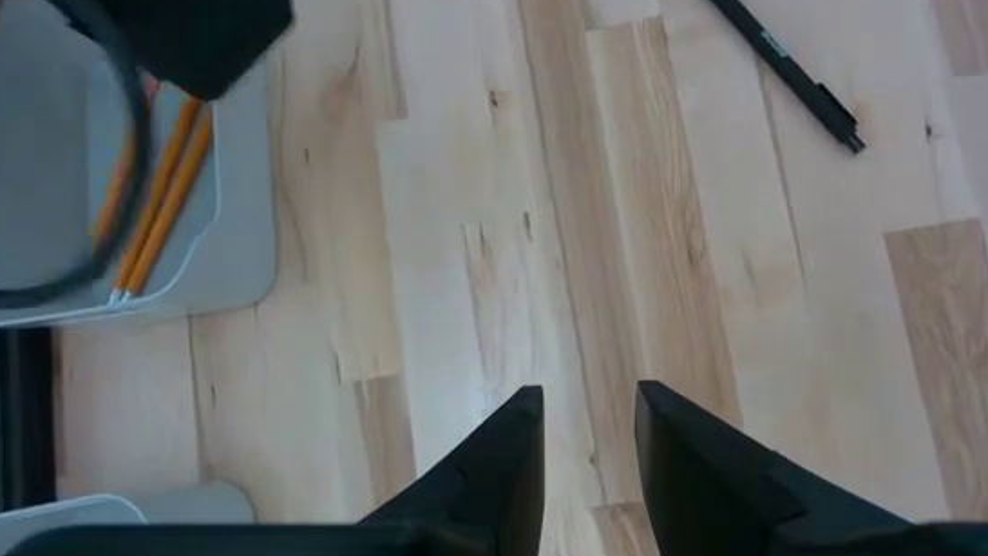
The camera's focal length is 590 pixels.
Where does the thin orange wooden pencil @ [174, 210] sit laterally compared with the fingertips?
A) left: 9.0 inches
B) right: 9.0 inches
A

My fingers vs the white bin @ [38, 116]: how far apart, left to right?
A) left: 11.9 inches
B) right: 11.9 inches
A

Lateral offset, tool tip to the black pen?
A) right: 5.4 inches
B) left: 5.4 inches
A

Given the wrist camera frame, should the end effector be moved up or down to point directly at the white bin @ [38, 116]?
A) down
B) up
B

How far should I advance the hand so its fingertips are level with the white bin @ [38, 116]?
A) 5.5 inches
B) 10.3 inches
B

